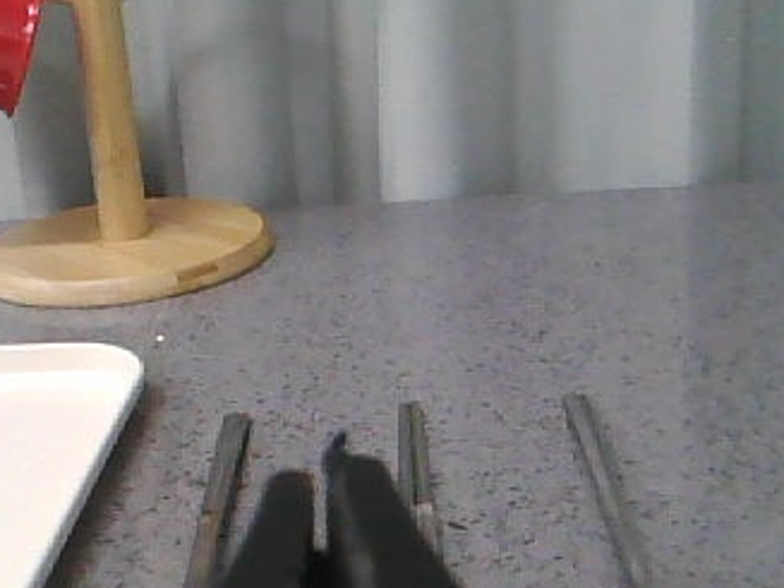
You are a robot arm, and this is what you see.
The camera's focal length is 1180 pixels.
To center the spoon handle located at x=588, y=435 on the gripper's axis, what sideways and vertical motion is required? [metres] right 0.087 m, then down 0.127 m
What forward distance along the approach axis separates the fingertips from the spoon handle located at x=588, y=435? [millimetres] around 239 mm
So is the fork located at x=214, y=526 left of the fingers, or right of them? left
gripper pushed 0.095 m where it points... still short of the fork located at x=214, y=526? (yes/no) yes
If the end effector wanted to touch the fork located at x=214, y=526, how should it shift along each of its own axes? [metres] left 0.031 m, then down 0.131 m, then forward 0.194 m
